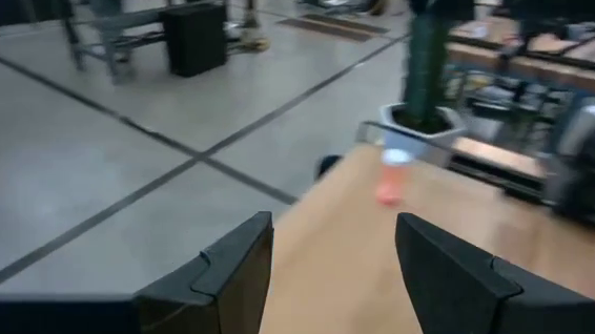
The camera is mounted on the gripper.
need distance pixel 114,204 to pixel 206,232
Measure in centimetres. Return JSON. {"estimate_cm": 55.1}
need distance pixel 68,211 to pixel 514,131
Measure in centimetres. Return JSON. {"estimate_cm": 282.6}
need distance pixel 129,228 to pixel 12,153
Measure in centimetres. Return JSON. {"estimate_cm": 113.1}
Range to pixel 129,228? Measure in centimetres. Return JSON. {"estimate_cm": 167.0}
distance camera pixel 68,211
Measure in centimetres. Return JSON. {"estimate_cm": 175.3}
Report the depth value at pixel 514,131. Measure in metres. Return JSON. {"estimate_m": 2.370}
